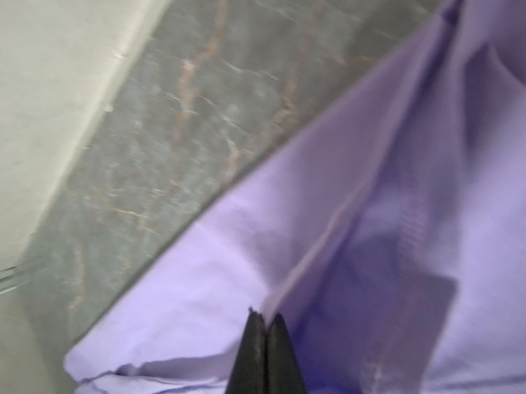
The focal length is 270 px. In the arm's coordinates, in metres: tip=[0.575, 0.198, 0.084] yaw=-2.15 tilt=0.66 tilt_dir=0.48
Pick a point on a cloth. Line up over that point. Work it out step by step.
Cloth: at (521, 92)
Spot straight below the gripper: (331, 253)
Error right in the image ≈ 0.068 m
Error up in the image ≈ 0.075 m
Image right, in the arm's axes = (cos(yaw), sin(yaw)) = (cos(-2.15), sin(-2.15)) = (-0.547, -0.837)
Image up, in the arm's axes = (-sin(yaw), cos(yaw)) = (0.837, -0.547)
Move = error right · image right + error up · image up = 0.068 · (-0.547, -0.837) + 0.075 · (0.837, -0.547) = (0.026, -0.098) m
Goal = tip + move = (0.575, 0.198) + (0.026, -0.098) = (0.601, 0.100) m
Length of the move = √(0.026² + (-0.098)²) = 0.101 m
Lined up to begin with (within 0.02 m)? 0.101 ≥ 0.02, so no
